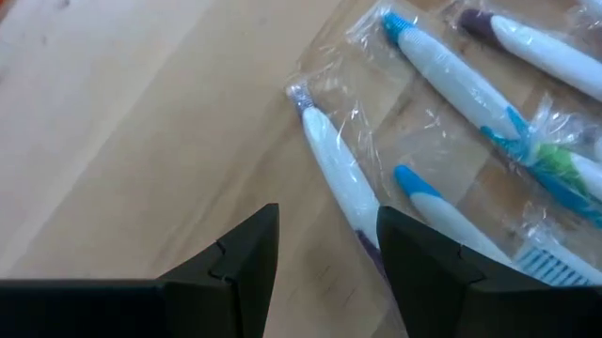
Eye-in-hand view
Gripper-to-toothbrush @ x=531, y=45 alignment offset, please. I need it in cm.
8.6 cm to the right, then 6.2 cm up
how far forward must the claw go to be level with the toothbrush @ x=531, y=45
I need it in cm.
4.1 cm
